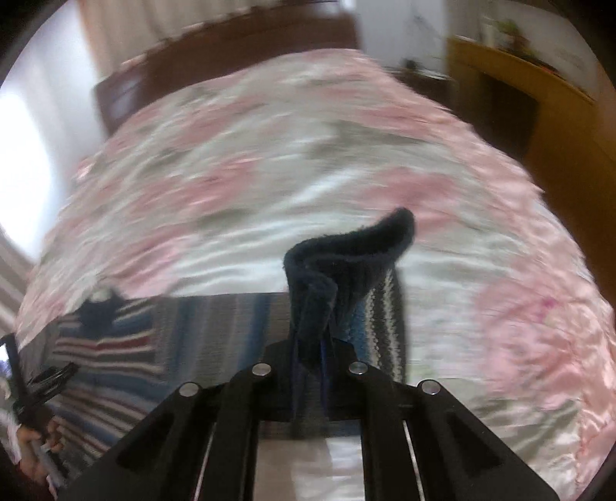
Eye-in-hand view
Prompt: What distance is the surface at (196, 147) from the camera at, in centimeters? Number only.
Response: 58.2

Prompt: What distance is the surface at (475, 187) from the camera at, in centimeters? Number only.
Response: 28.1

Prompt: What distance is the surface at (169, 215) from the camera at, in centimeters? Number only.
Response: 43.2

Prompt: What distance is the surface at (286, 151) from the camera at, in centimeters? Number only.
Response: 42.7

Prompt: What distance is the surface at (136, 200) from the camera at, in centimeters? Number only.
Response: 52.3

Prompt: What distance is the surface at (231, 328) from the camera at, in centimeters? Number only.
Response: 24.3

